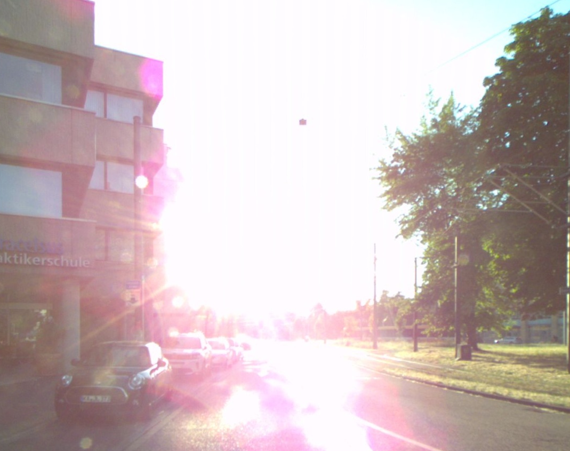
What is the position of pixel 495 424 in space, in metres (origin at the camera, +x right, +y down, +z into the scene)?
(3.93, 3.66, 8.48)

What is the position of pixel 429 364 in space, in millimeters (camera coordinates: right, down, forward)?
(7608, 7264, 24548)

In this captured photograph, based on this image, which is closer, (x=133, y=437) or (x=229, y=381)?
(x=133, y=437)

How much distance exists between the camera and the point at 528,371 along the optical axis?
708 inches

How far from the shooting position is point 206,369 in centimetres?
1672

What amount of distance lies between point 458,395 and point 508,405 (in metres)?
2.15

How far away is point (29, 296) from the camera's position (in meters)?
23.4

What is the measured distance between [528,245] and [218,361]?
15.3 m

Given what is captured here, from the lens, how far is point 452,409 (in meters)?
10.3

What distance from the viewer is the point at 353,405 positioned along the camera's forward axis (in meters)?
10.9

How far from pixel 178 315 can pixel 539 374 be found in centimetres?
3129

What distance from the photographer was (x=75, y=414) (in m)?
7.74

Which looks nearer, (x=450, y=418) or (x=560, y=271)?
(x=450, y=418)

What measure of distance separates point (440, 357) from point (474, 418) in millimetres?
19401

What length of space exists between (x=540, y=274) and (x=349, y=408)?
1521 cm

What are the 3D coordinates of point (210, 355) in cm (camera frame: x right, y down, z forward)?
(-290, 505, 1834)

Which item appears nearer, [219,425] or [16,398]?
[219,425]

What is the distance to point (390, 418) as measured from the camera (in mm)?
9108

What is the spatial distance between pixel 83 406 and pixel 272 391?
681 centimetres

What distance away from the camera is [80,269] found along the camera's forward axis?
16922 mm

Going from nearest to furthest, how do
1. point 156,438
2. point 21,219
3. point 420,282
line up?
point 156,438
point 21,219
point 420,282

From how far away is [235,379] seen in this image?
17464 mm

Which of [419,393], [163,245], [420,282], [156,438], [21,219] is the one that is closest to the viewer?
[156,438]
